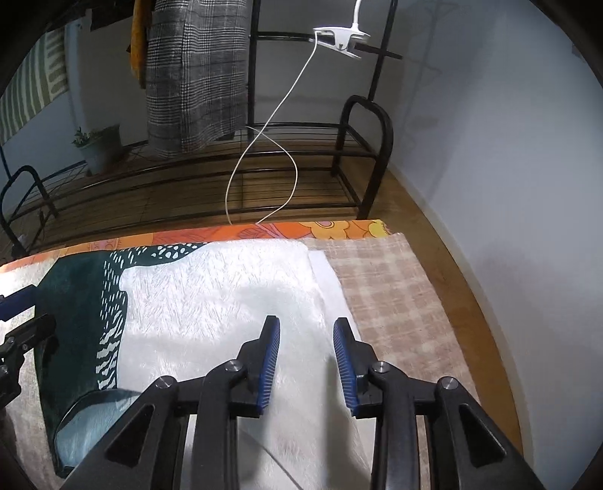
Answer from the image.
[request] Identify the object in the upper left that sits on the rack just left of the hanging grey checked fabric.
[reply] It is a small potted plant.
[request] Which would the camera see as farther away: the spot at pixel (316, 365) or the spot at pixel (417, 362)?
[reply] The more distant is the spot at pixel (417, 362).
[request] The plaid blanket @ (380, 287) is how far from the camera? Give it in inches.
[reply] Approximately 9.2 inches.
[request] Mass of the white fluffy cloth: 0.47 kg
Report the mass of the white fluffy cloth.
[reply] The white fluffy cloth has a mass of 0.47 kg.
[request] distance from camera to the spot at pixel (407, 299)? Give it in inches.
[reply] I'd say 8.8 inches.
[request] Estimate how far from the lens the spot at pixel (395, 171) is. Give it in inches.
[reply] Its depth is about 42.1 inches.
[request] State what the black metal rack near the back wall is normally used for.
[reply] It is normally used for hanging clothes and storing things on its lower shelf.
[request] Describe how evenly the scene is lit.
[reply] The lighting is uneven, with the white cloth in the middle bright and the upper left and corners darker.
